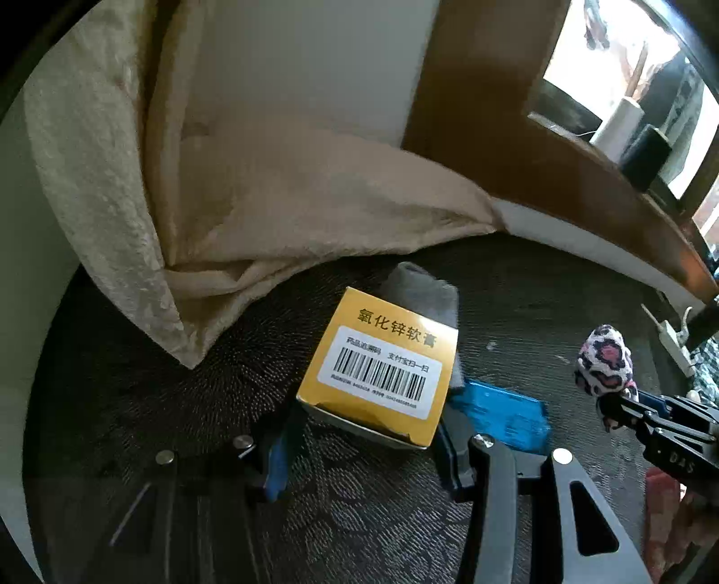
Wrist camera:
1. Tell me which of the yellow ointment box at (382, 368) and the beige curtain at (224, 189) is more distant from the lens.
the beige curtain
2. I'd like the distance from the camera to point (287, 345). In cm, please. Roughly is fine.
about 20 centimetres
3. Tell me the distance from the viewpoint to point (261, 107). In cm, please. Roughly is fine.
about 19 centimetres
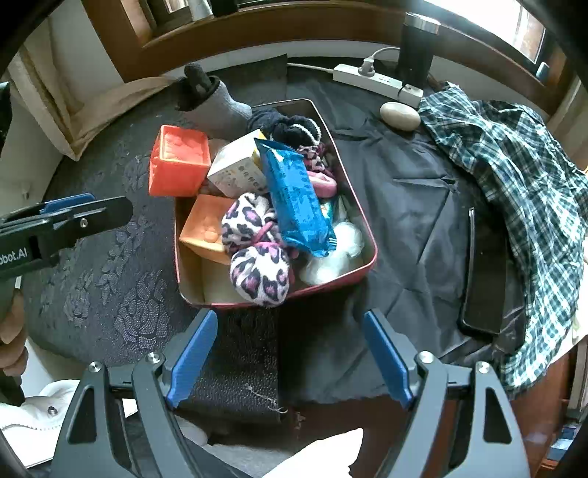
4. Tell me which of the orange cube at (204, 228) and the blue packet at (296, 200) is more distant from the lens.
the orange cube
5. I'd like the distance from the camera to point (394, 284). In cm, please. Roughly is fine.
about 23 centimetres
6. Tell me the distance from the viewpoint to point (288, 149). In cm, please. Roughly is fine.
about 19 centimetres
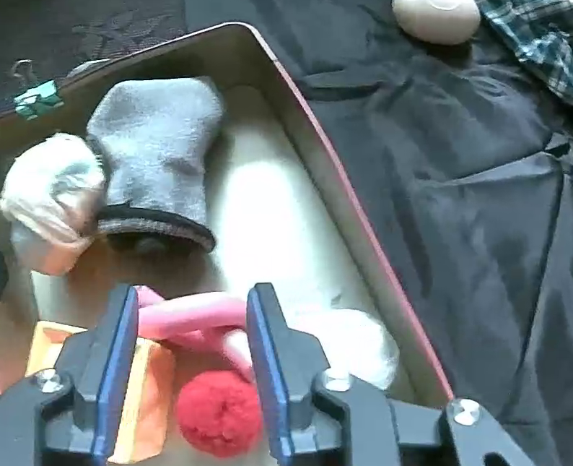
7. Tell me which of the white rolled cloth at (52, 196) and the grey sock at (160, 145) is more distant from the lens.
the grey sock
8. I'd like the distance from the camera to point (167, 412). In cm, please. Roughly is fine.
about 21 centimetres
9. Tell me the distance from the viewpoint to the teal binder clip at (37, 102). In cm, please. Roughly is fine.
about 22 centimetres
